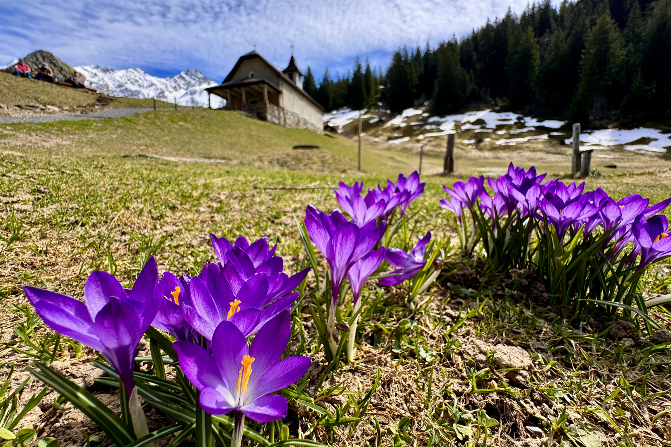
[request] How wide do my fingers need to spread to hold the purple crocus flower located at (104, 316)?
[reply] 5.4 cm
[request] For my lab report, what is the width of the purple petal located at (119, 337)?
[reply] 1.9 cm
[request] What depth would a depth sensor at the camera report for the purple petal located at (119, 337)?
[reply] 16.1 cm
